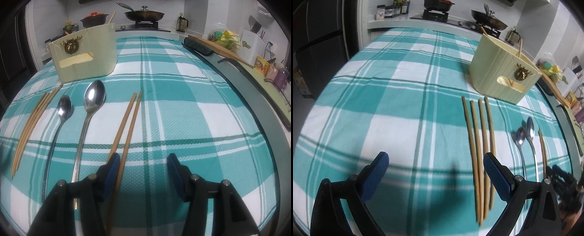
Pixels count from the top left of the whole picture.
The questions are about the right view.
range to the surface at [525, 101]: 12 in
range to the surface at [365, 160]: 5 in
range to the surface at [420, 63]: 11 in
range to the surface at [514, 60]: 7 in
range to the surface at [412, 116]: 7 in
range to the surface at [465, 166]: 6 in
